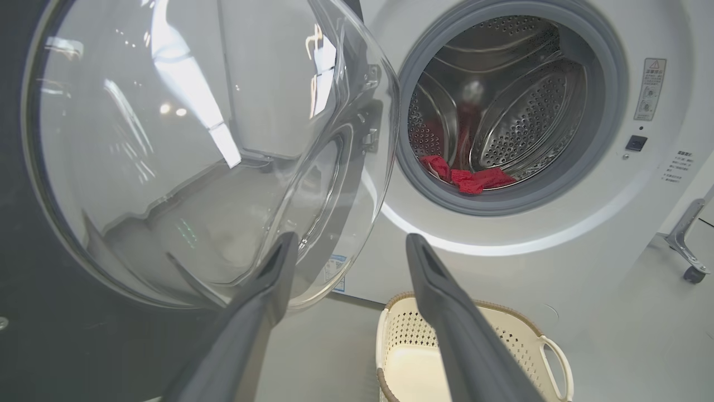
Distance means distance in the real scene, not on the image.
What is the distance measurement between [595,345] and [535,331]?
0.313 meters

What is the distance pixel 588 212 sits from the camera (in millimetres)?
432

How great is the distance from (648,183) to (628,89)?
0.141m

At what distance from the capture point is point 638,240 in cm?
41.9

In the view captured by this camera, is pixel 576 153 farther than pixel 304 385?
No

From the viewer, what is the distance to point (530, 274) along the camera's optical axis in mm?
495

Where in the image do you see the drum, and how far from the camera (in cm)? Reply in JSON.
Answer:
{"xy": [524, 112], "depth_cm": 66.7}

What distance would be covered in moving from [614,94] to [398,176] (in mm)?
316

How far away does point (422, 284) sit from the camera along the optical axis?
7.7 centimetres

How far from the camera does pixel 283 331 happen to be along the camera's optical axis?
579 millimetres

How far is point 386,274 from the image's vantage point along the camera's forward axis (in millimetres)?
579

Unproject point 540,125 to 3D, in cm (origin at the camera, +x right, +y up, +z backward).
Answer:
(45.5, 22.4, -67.1)

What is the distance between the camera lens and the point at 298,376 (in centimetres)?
50.4

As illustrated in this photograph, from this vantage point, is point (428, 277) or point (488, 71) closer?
point (428, 277)

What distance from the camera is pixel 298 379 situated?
0.499 m

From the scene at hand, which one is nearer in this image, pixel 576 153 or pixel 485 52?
pixel 576 153

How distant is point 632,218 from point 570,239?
90mm

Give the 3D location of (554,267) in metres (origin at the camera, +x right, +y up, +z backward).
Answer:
(0.349, -0.094, -0.478)
